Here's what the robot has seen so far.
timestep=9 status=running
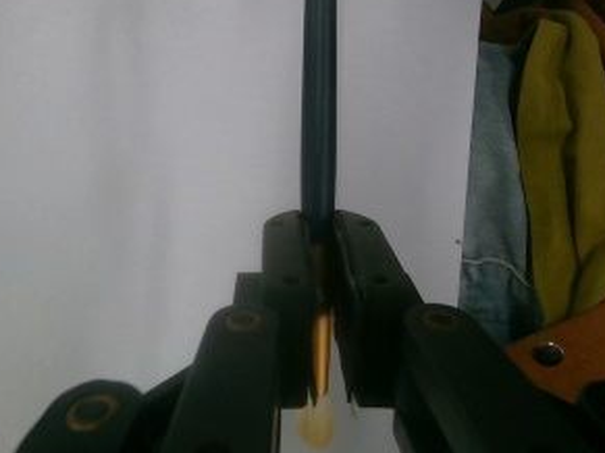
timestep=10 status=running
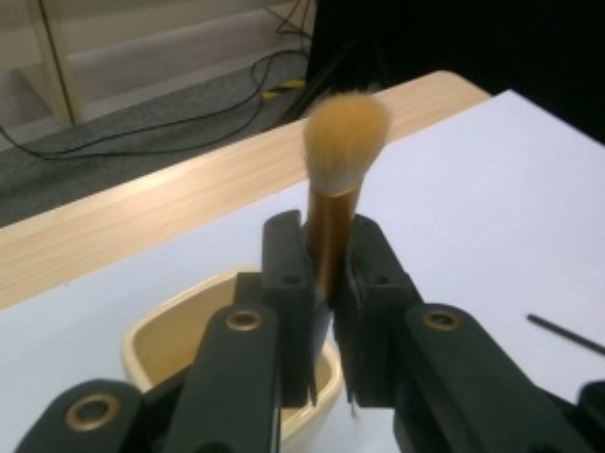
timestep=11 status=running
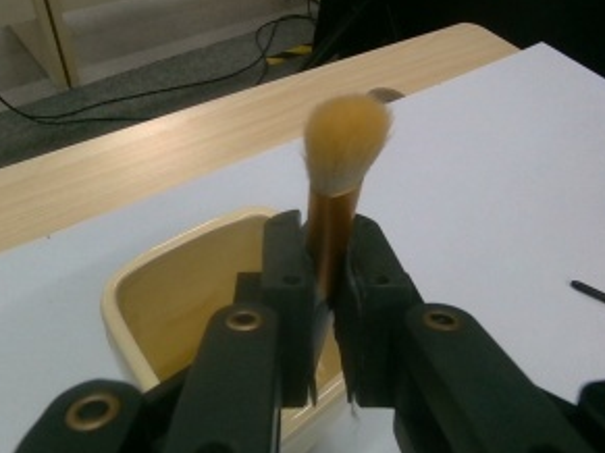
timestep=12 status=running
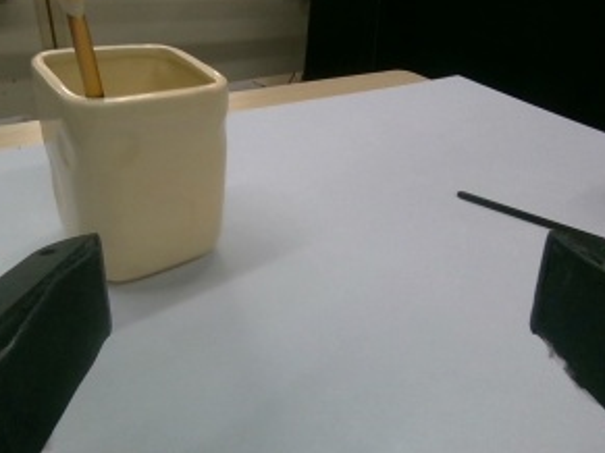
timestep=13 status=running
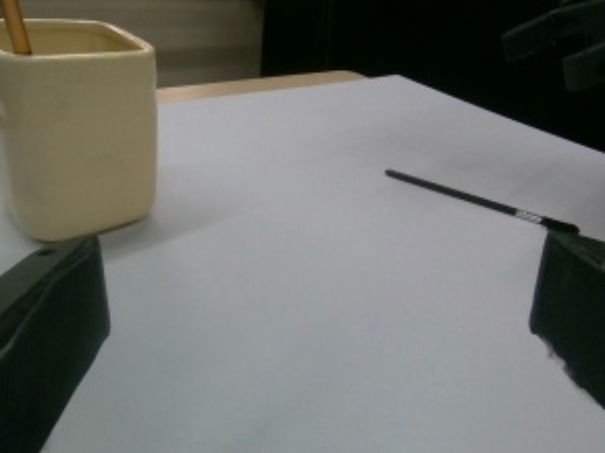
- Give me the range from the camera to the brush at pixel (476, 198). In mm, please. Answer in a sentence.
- From the viewpoint of this photo, the brush at pixel (476, 198) is 397 mm away.
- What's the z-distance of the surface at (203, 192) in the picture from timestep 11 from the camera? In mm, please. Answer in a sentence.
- The surface at (203, 192) in the picture from timestep 11 is at a depth of 333 mm.
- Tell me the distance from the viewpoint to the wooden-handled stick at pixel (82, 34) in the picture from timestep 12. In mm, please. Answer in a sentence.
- The camera is separated from the wooden-handled stick at pixel (82, 34) in the picture from timestep 12 by 166 mm.
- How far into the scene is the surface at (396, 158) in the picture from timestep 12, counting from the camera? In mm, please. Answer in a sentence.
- The photo places the surface at (396, 158) in the picture from timestep 12 at a depth of 432 mm.
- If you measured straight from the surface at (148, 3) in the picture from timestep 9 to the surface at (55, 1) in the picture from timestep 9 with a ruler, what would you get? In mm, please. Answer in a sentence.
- The distance of the surface at (148, 3) in the picture from timestep 9 from the surface at (55, 1) in the picture from timestep 9 is about 38 mm.
